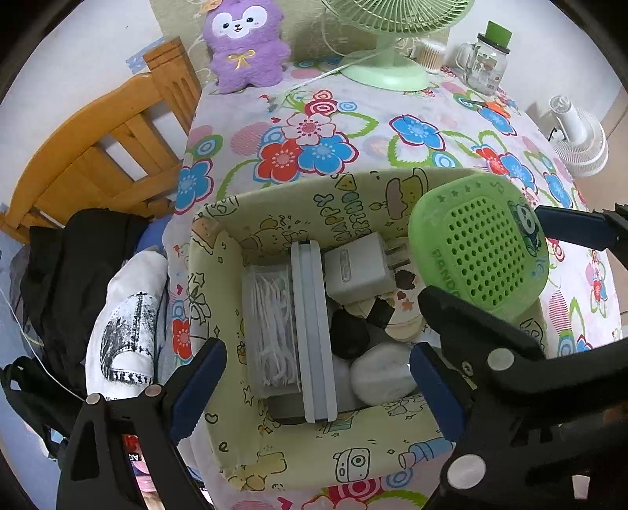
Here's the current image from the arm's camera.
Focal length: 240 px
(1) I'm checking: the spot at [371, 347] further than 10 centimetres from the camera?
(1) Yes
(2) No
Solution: 1
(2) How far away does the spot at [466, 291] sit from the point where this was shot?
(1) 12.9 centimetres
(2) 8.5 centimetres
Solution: 2
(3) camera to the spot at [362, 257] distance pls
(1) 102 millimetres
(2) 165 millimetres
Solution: 2
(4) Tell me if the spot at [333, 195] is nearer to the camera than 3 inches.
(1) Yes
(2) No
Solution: 2
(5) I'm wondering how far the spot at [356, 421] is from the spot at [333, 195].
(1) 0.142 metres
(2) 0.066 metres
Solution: 1
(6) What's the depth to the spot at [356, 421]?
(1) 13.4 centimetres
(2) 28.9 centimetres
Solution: 1
